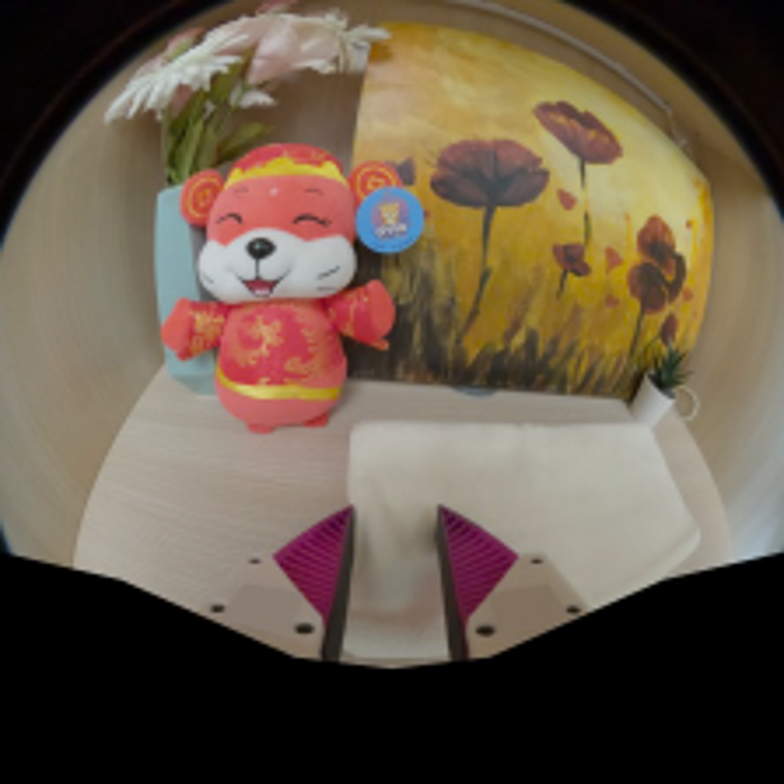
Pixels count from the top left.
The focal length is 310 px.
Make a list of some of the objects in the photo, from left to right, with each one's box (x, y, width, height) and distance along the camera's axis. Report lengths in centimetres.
- light blue vase: [154, 186, 63, 210], 16.4 cm
- red plush toy: [161, 144, 235, 290], 15.4 cm
- white cloth: [343, 424, 357, 238], 19.5 cm

